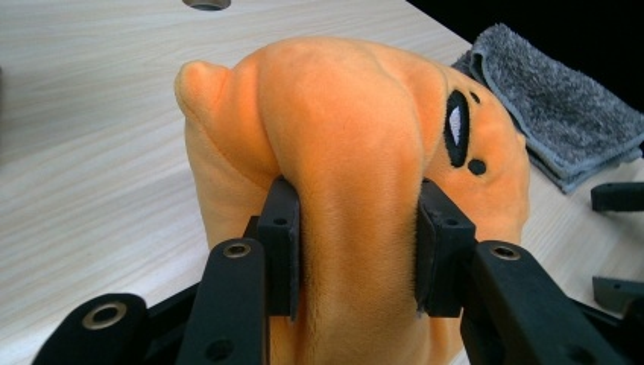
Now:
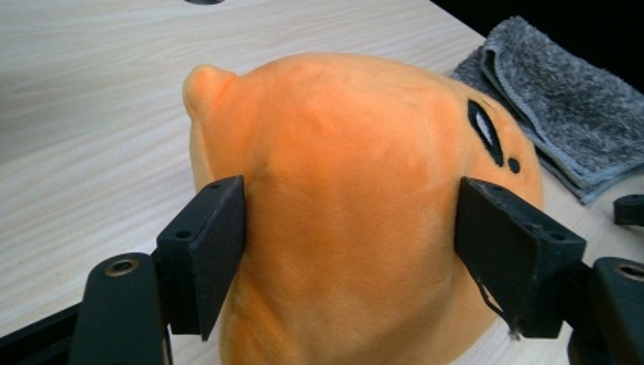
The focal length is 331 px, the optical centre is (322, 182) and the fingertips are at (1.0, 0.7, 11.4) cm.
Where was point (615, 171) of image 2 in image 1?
[592, 162]
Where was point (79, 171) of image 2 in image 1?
[100, 162]
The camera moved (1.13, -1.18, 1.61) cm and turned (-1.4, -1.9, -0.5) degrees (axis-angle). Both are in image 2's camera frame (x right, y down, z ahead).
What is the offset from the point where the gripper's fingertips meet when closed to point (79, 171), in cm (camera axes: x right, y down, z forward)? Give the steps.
Match in image 1: (100, 162)
Lens distortion: small
With the camera's turn undone = (100, 162) rotated by (1.4, 1.9, 0.5) degrees = (115, 153)
Parallax in x = 115 - 79 = 36 px
Pixels from centre = 115 - 322 = -207 px
Depth = (focal length * move right - pixels from centre * move ahead) / parallax = (331 * 1.13 - (-207) * 1.61) / 36 = (374.03 - (-333.27)) / 36 = 707.3 / 36 = 19.6 cm
Right of the camera = (x - centre x) * depth / focal length = (79 - 322) * 19.6 / 331 = -14.4 cm
Down from the camera = (y - centre y) * depth / focal length = (171 - 182) * 19.6 / 331 = -0.7 cm
From the fingertips = (right, down, depth) - fingertips = (-14.4, -0.7, 19.6) - (1.0, 0.7, 11.4) = (-15.4, -1.4, 8.2) cm
Would closing now pinch that exact spot? no
